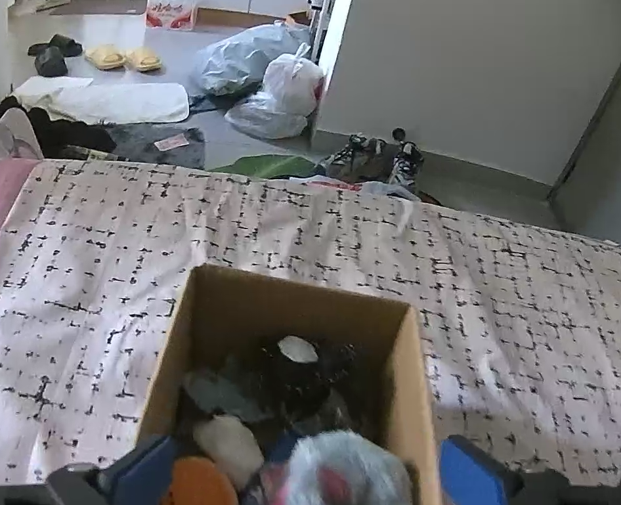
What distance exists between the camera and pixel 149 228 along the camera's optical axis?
0.464 m

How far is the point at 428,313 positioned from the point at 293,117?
1.139 m

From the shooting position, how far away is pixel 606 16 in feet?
3.917

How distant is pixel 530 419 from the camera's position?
1.269 feet

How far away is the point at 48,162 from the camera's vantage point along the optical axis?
49.9 centimetres

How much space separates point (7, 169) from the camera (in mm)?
478

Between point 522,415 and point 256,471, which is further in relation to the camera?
point 522,415

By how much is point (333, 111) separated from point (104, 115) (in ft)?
2.380

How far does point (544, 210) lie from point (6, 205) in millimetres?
1650

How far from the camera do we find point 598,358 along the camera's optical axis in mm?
457

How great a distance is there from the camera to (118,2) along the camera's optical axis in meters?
2.456

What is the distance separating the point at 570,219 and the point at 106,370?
1628 mm

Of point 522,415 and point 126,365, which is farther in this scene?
point 522,415

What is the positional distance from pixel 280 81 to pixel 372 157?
0.363 m

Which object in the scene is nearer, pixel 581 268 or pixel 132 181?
pixel 132 181

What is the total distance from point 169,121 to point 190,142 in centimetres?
13.6

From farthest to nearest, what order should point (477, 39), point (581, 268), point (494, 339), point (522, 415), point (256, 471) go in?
point (477, 39)
point (581, 268)
point (494, 339)
point (522, 415)
point (256, 471)

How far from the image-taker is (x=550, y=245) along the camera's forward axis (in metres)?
0.575

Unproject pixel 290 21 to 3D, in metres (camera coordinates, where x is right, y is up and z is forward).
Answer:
(-0.076, 0.909, 1.765)

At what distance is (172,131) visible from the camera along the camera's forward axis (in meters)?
1.439

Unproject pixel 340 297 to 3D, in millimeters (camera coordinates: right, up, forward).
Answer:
(19, -29, 317)

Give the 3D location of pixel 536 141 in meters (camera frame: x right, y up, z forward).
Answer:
(0.770, 0.404, 1.529)

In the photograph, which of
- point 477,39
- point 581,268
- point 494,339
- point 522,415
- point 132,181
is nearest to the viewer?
point 522,415
